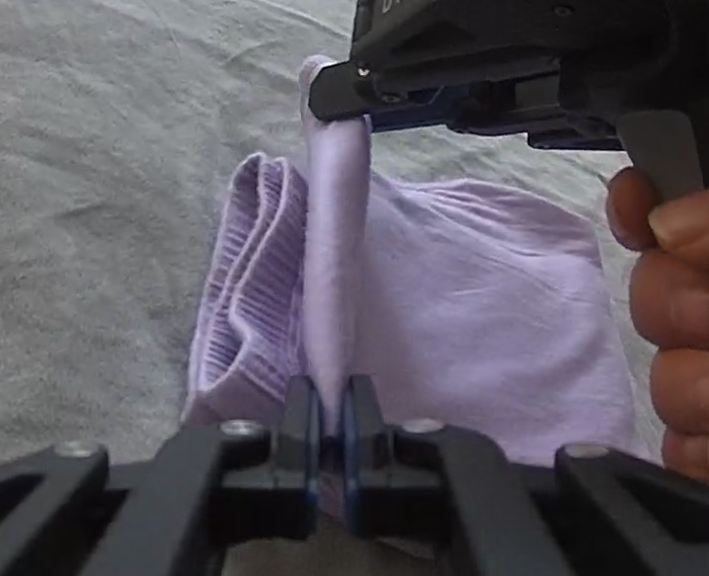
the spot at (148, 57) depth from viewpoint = 28 cm
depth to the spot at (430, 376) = 24 cm
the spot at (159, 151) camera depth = 25 cm
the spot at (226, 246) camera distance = 23 cm
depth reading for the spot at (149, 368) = 20 cm
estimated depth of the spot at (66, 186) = 22 cm
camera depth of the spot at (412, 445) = 11 cm
